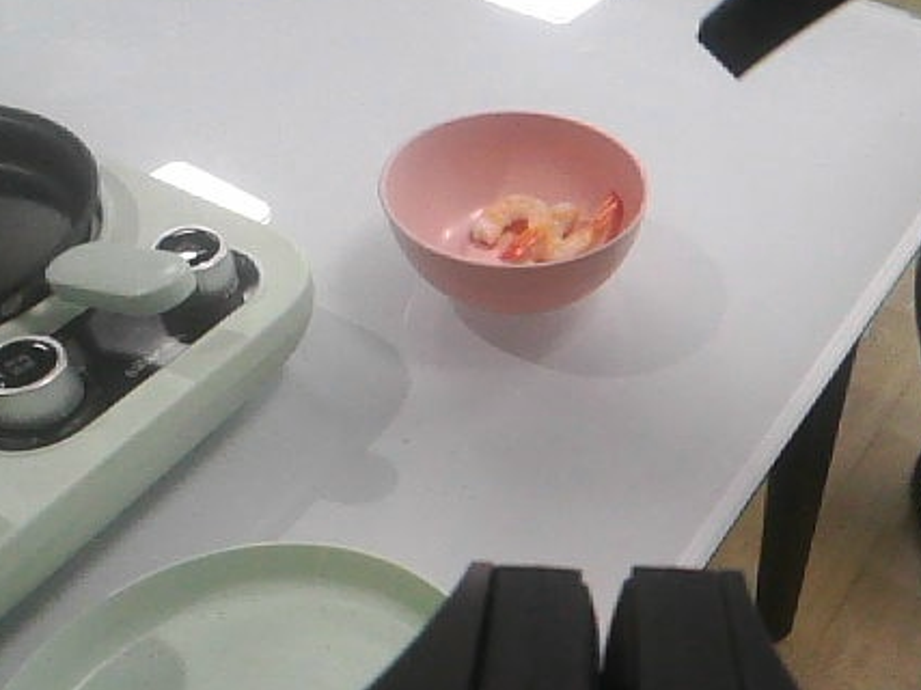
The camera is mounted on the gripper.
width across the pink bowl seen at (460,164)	12.9 centimetres
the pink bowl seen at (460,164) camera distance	57.5 centimetres
